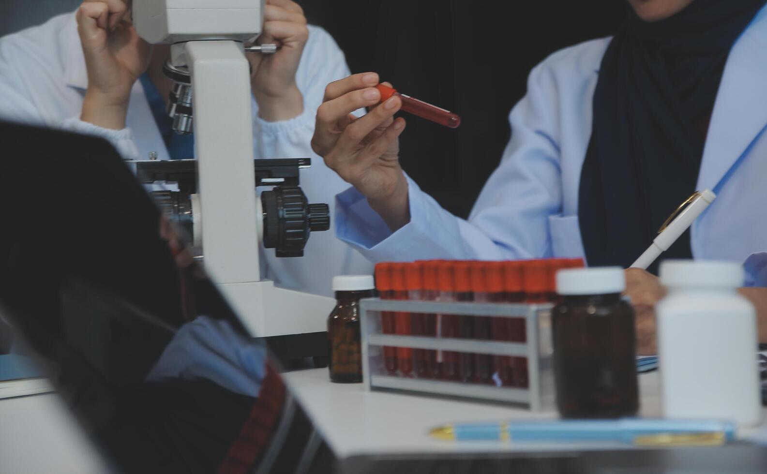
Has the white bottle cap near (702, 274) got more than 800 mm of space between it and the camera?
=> no
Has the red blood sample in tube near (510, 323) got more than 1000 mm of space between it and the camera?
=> no
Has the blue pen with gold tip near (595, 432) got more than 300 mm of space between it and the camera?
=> yes
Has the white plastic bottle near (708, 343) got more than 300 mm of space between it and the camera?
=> yes
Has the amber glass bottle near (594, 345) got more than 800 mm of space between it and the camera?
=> no
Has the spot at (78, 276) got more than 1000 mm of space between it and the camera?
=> no
